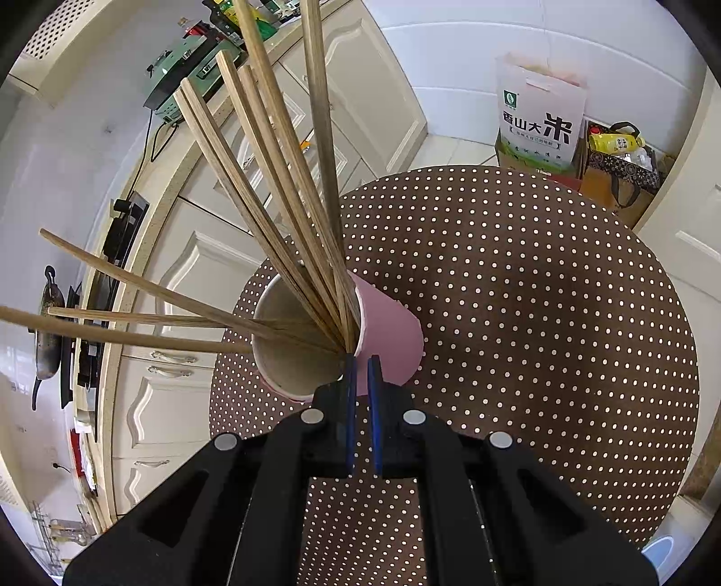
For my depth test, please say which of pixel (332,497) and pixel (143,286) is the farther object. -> It would be pixel (332,497).
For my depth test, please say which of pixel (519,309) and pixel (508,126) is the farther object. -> It would be pixel (508,126).
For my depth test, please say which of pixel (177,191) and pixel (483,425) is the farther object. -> It would be pixel (177,191).
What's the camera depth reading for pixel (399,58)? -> 27.2 inches or so.
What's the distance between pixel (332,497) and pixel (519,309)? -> My estimate is 9.1 inches.
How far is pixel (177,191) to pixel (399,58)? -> Just about 32.3 inches.
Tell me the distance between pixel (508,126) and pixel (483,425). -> roughly 31.1 inches
